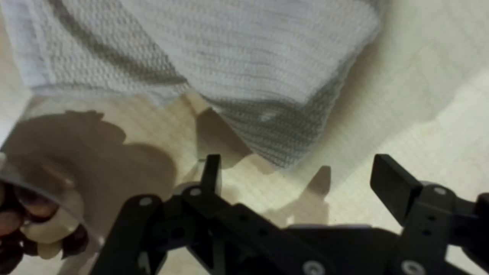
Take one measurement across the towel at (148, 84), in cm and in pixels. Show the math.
True size ~ 14.3 cm
Opposite edges: (25, 84), (342, 84)
Size in the image = 342 - 25 = 317 px
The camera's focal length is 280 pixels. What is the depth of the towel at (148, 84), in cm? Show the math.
Distance from the camera = focal length * true size / size in the image = 280 * 14.3 / 317 = 12.6 cm
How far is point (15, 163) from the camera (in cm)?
12.9
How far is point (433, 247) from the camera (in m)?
0.078
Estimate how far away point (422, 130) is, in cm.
21.5
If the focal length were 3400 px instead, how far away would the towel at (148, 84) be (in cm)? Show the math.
Distance from the camera = focal length * true size / size in the image = 3400 * 14.3 / 317 = 153.4 cm
